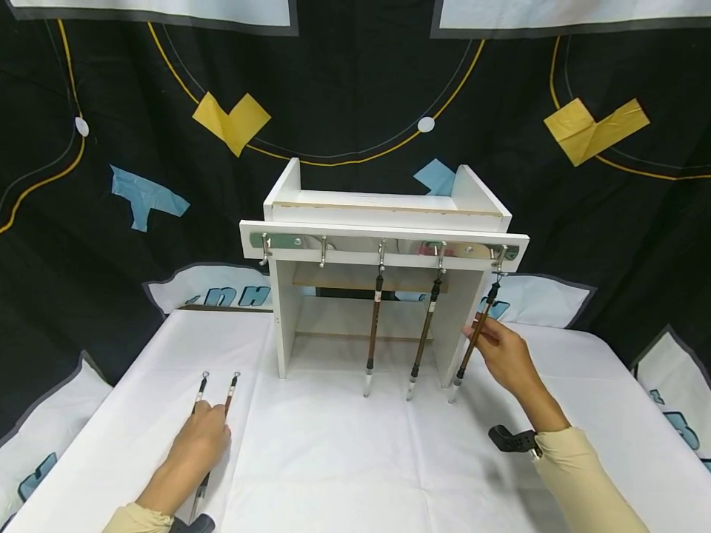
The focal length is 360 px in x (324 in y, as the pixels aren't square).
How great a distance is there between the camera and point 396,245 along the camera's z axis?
0.90 m

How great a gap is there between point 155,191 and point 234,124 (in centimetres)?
19.6

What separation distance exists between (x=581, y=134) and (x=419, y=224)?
35.1 centimetres

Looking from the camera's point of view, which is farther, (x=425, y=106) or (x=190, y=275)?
(x=190, y=275)

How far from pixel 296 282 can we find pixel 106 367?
37.9cm

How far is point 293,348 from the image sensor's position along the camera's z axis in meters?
0.76

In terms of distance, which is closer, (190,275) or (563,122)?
(563,122)

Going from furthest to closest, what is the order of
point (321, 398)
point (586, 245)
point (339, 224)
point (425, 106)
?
point (586, 245), point (321, 398), point (425, 106), point (339, 224)

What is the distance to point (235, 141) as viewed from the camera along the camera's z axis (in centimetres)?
64.0

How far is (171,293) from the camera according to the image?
815mm

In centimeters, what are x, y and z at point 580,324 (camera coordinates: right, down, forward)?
(49.8, 14.2, 82.4)

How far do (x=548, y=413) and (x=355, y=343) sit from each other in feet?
1.34

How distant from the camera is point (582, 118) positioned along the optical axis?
1.908 feet

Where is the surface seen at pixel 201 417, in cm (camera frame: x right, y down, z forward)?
(-23.1, 25.1, 52.9)

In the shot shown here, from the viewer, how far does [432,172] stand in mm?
685

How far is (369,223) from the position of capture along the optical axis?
0.47m

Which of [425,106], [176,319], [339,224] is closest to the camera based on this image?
[339,224]

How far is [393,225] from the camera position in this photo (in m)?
0.48

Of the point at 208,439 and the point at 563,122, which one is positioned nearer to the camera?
the point at 208,439

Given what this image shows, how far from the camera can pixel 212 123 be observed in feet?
1.88

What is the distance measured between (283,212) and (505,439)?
1.470ft

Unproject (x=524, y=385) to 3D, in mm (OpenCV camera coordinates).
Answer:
(229, 181, 502)

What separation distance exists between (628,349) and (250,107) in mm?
896
